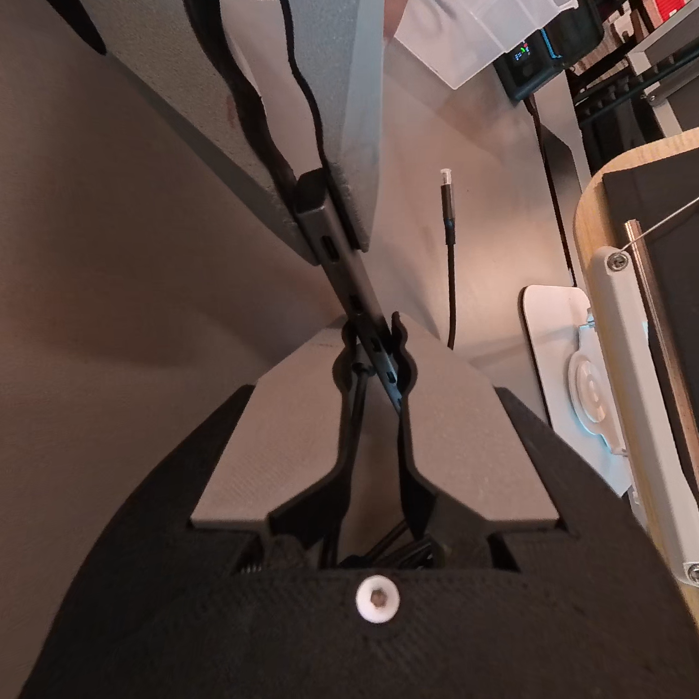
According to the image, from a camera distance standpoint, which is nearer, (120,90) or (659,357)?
(120,90)

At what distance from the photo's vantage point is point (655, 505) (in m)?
0.212

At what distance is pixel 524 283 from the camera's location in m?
0.334

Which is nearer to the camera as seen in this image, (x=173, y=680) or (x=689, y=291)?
(x=173, y=680)

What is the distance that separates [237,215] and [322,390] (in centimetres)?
11.9

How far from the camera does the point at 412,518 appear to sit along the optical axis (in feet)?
0.249

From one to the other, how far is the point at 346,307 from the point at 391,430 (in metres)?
0.109

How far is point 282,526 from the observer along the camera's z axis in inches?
2.56

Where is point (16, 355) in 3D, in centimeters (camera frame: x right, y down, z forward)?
(-10.4, 0.2, 12.2)

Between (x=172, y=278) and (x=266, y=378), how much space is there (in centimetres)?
8.3

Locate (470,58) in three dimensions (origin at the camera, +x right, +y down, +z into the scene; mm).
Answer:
(101, -242, 294)

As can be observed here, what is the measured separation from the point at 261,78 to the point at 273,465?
0.216m

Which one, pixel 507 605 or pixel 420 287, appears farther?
pixel 420 287

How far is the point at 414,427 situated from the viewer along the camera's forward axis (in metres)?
0.081

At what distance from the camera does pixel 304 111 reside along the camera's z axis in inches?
8.48

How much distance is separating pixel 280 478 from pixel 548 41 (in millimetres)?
501

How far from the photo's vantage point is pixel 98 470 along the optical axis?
127 mm

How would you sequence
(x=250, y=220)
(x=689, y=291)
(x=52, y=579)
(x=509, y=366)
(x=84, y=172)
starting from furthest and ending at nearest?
(x=509, y=366) > (x=689, y=291) > (x=250, y=220) > (x=84, y=172) > (x=52, y=579)

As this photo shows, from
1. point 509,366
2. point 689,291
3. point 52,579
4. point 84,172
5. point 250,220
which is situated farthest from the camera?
point 509,366

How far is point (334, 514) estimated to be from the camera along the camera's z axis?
74 mm

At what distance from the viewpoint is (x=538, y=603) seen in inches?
1.86

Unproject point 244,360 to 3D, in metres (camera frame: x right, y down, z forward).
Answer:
(-0.046, 0.005, 0.163)

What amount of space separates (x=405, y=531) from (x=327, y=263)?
0.153 metres
